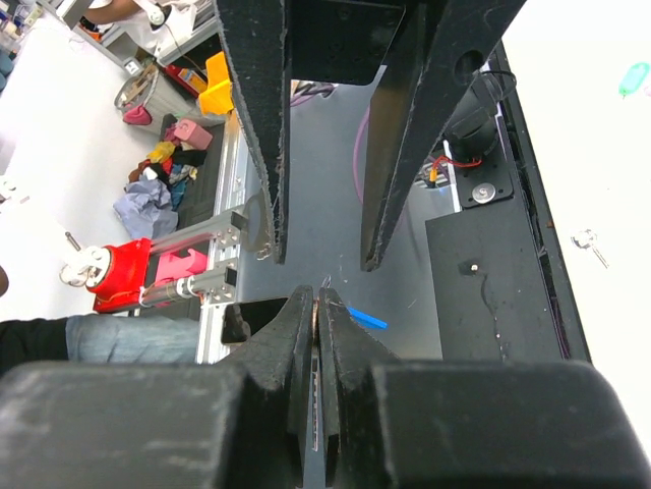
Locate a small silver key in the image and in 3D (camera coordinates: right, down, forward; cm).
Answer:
[590, 246], at (30.8, 0.3, 45.7)

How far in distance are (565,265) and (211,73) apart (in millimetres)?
869

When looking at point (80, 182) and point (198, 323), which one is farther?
point (80, 182)

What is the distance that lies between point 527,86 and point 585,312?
1.094 feet

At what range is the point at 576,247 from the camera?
1.527 feet

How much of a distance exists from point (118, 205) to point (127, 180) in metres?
0.240

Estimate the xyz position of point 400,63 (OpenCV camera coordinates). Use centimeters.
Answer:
(2.5, -5.8, 12.8)

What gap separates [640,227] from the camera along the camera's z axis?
43.7 centimetres

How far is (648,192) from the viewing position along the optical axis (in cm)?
44.5

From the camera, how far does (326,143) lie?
76.1 cm

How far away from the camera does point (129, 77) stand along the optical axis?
271.9 centimetres

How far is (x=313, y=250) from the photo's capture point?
0.682 m

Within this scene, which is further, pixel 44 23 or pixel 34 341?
pixel 44 23

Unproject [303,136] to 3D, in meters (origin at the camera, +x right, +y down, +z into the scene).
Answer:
(-0.040, -0.215, 0.804)

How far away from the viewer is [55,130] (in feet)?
7.211

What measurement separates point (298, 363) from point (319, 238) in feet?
1.976

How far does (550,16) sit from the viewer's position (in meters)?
0.597

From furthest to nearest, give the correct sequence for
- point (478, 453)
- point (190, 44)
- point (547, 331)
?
point (190, 44) > point (547, 331) > point (478, 453)
